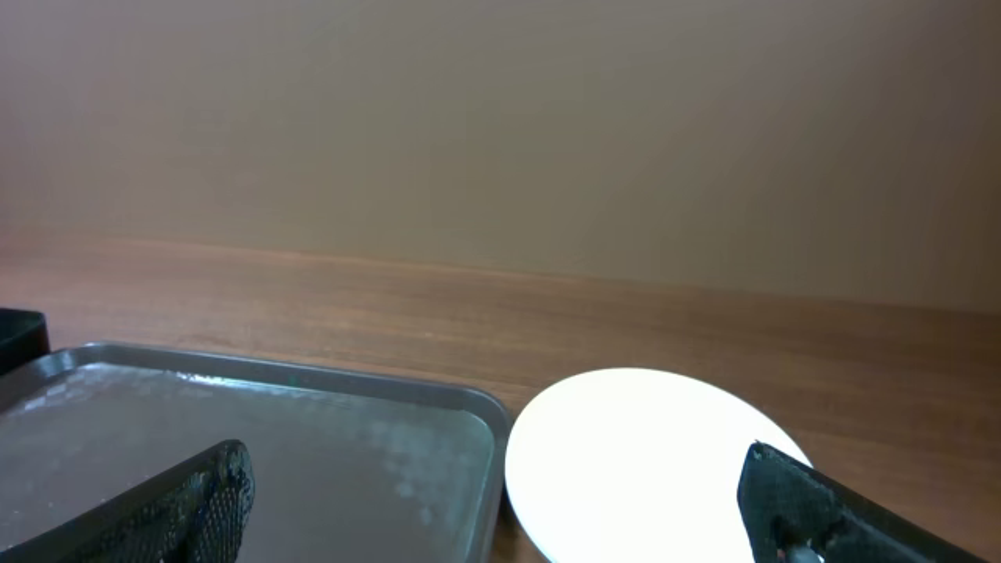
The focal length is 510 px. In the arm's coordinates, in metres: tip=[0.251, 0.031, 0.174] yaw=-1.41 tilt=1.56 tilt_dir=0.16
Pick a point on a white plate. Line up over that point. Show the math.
White plate: at (631, 443)
Spot straight below the gripper: below the picture
Offset right in the picture ~ 0.100 m
Offset up in the picture ~ 0.207 m
Picture right, in the arm's axes = (cos(yaw), sin(yaw)) = (cos(-1.41), sin(-1.41)) = (0.160, -0.987)
Picture up, in the arm's axes = (-sin(yaw), cos(yaw)) = (0.987, 0.160)
Move = offset right * picture right + offset up * picture up = 0.100 * (0.160, -0.987) + 0.207 * (0.987, 0.160) = (0.220, -0.066) m
Target = tip + move = (0.251, 0.031) + (0.220, -0.066) = (0.471, -0.035) m
Distance to move = sqrt(0.220**2 + (-0.066)**2) = 0.230 m
Lined up before moving (within 0.02 m)? 0.230 >= 0.02, so no
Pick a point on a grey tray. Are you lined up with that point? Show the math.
Grey tray: at (377, 448)
Spot straight below the gripper: below the picture
Offset right in the picture ~ -0.079 m
Offset up in the picture ~ 0.200 m
Picture right, in the arm's axes = (cos(yaw), sin(yaw)) = (cos(-1.41), sin(-1.41)) = (0.160, -0.987)
Picture up, in the arm's axes = (-sin(yaw), cos(yaw)) = (0.987, 0.160)
Move = offset right * picture right + offset up * picture up = -0.079 * (0.160, -0.987) + 0.200 * (0.987, 0.160) = (0.185, 0.110) m
Target = tip + move = (0.251, 0.031) + (0.185, 0.110) = (0.436, 0.141) m
Distance to move = sqrt(0.185**2 + 0.110**2) = 0.215 m
Lined up (within 0.02 m)? 0.215 >= 0.02, so no
